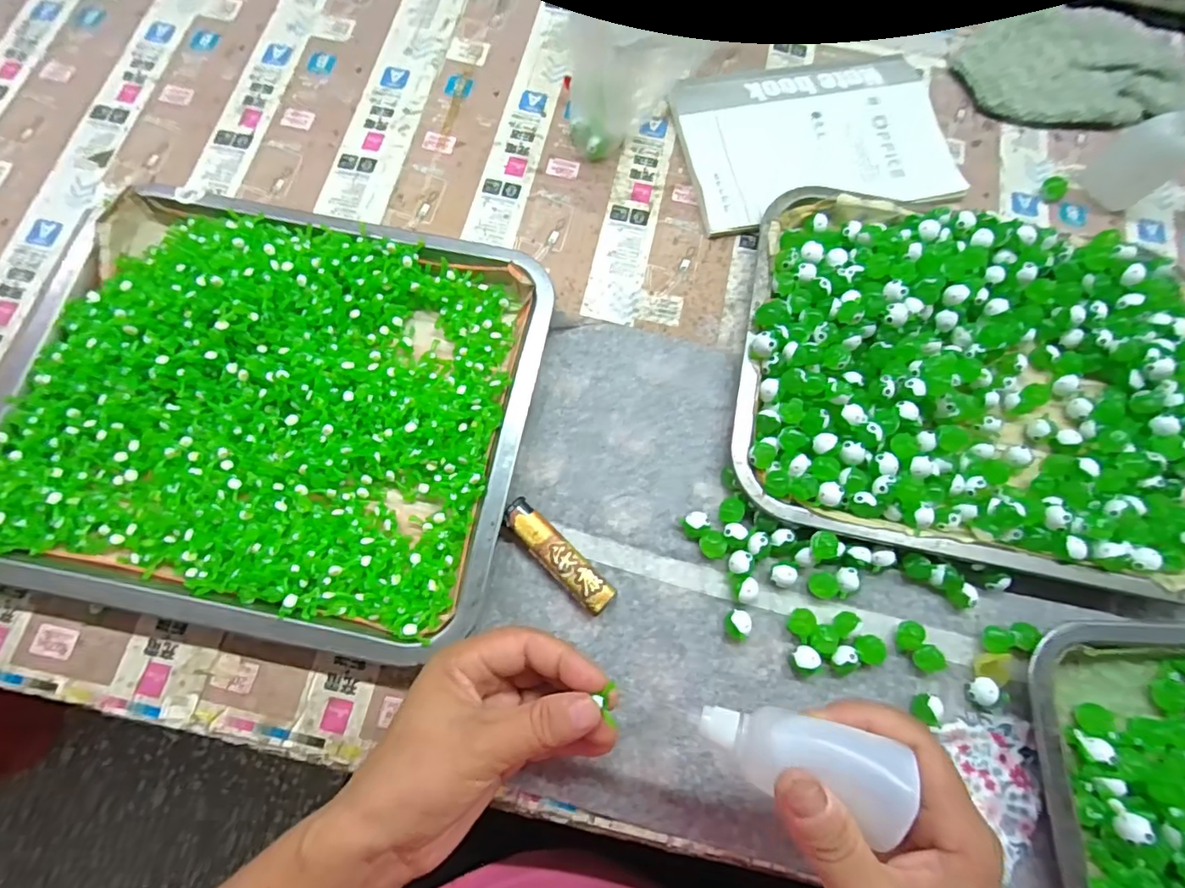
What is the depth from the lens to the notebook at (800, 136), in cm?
42.4
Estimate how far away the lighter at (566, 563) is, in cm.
33.0
